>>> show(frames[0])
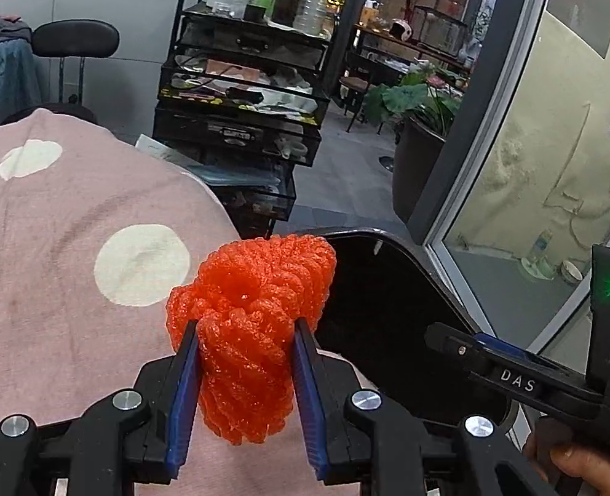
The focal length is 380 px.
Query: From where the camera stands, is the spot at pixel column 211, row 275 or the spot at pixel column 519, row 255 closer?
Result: spot at pixel column 211, row 275
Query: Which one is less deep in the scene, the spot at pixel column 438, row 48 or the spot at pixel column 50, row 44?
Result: spot at pixel column 50, row 44
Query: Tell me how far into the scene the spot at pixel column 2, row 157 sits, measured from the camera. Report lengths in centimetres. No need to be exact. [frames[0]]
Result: 26
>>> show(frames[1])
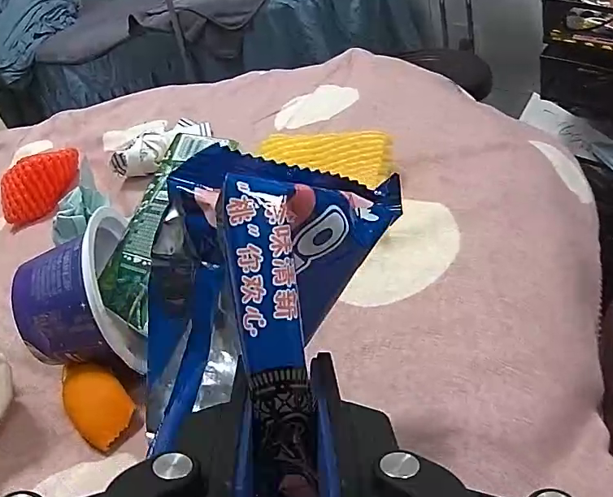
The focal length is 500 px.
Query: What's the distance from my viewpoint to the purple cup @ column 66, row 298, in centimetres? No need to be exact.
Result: 23
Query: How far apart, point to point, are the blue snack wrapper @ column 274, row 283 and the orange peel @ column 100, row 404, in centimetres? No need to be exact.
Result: 17
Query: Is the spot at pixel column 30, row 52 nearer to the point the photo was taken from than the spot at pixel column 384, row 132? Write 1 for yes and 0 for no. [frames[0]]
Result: 1
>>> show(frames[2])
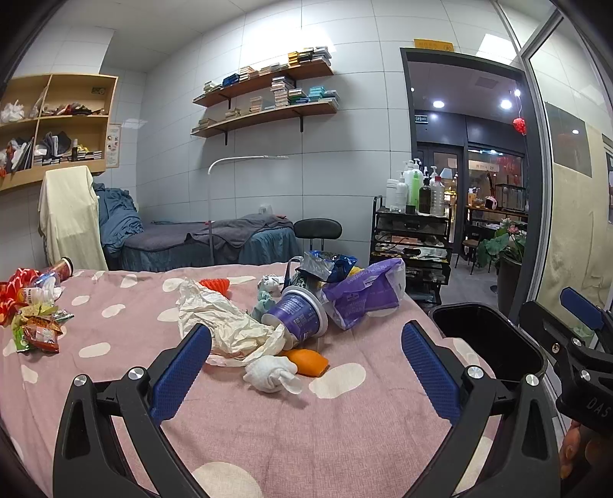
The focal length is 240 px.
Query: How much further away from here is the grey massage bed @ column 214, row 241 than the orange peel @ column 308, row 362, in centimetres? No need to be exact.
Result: 78
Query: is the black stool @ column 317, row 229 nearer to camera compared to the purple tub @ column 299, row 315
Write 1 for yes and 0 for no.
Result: 0
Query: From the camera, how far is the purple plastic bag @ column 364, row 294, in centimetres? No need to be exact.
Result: 36
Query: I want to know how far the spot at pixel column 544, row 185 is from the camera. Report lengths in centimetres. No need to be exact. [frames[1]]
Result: 28
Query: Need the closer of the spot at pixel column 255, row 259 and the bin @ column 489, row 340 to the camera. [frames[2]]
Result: bin @ column 489, row 340
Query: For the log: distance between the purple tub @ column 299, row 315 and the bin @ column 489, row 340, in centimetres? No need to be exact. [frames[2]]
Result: 49
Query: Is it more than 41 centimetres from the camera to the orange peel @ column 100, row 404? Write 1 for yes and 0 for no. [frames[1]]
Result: 0
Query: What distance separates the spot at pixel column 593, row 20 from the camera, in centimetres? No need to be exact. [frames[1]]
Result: 55
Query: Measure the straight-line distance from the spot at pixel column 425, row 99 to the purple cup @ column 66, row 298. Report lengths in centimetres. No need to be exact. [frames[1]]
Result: 28
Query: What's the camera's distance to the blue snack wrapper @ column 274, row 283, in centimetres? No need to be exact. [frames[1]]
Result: 10
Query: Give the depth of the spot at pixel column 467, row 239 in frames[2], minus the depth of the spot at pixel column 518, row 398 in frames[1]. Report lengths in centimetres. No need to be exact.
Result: 324
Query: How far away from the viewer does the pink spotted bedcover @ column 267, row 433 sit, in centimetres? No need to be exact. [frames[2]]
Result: 16
